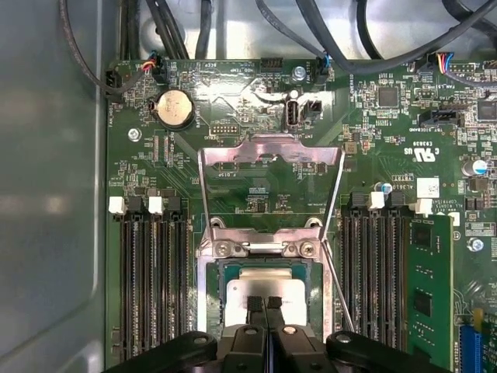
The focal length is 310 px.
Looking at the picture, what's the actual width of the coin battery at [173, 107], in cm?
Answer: 2.3 cm
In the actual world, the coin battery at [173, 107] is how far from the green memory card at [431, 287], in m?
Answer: Best guess: 0.163 m.
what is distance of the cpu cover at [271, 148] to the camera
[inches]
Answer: About 4.9 in from the camera.
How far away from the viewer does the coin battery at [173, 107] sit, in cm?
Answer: That's 17.0 cm.
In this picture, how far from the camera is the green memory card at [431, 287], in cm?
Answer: I'd say 15.0 cm.
